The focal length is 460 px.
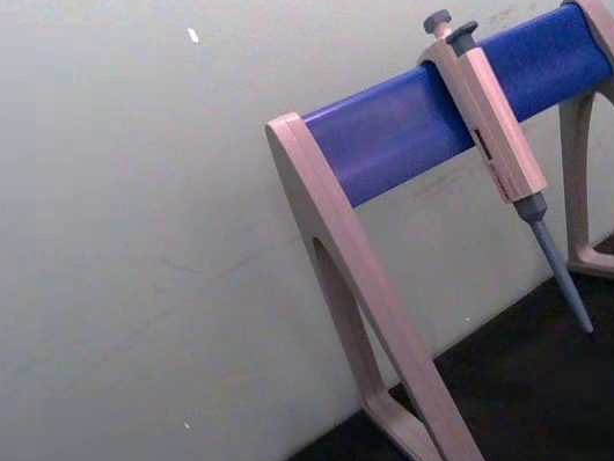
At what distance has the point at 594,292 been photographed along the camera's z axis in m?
0.433

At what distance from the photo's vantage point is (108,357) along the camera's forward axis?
0.401 m

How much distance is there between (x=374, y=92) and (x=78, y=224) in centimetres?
25.8

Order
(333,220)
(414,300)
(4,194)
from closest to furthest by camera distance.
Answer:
(333,220) → (4,194) → (414,300)

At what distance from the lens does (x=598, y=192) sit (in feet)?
1.692

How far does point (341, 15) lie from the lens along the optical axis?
16.27 inches

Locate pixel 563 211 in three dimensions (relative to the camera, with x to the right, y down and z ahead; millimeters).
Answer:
(291, -22, 498)

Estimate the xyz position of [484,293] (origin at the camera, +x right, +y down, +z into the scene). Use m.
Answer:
(0.195, 0.069, 0.490)

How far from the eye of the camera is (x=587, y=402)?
0.335 meters

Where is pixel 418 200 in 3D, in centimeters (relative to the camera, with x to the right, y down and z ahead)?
(11.2, -3.0, 45.0)

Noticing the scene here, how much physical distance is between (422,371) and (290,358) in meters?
0.194

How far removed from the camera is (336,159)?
0.286 m

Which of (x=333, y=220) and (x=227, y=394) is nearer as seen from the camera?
(x=333, y=220)

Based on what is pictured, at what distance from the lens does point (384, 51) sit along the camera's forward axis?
0.433 m

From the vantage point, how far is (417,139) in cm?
29.1

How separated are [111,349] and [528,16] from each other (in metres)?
0.527

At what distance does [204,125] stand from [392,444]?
0.323 metres

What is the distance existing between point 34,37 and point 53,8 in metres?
0.026

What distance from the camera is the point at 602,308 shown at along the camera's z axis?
1.335 feet

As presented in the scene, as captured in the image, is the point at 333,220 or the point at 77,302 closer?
the point at 333,220

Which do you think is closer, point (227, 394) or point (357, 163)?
point (357, 163)

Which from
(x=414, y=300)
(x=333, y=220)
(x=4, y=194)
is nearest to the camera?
(x=333, y=220)

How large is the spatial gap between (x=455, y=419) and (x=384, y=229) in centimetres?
20.5
